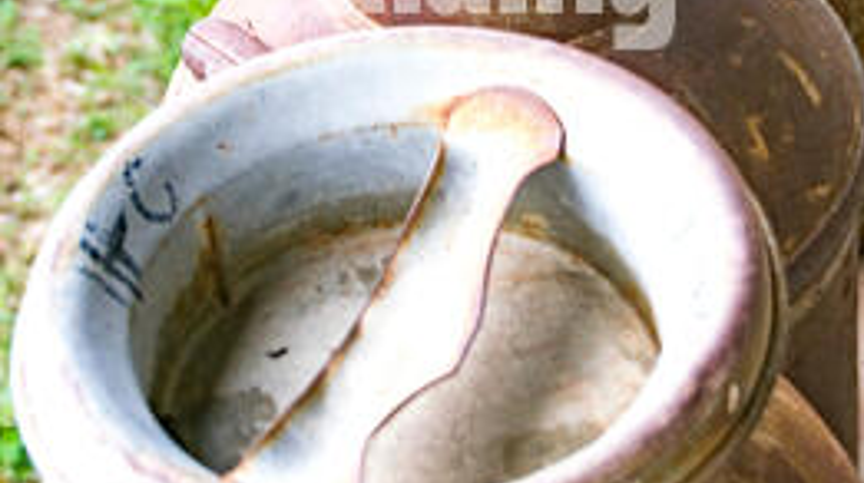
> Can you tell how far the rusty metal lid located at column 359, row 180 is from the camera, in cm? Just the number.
122.7
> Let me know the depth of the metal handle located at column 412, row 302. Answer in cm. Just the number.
115.6
